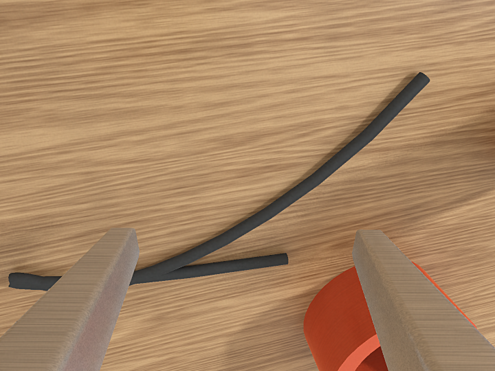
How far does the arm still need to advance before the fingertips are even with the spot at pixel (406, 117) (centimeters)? 10.4
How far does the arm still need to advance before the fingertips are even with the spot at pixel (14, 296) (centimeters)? 5.4
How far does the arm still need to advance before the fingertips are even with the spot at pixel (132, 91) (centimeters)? 7.5
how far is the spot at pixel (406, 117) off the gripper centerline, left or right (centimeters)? right 8.5
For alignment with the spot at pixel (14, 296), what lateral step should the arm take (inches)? left 4.9
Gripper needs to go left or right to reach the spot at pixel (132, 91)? left
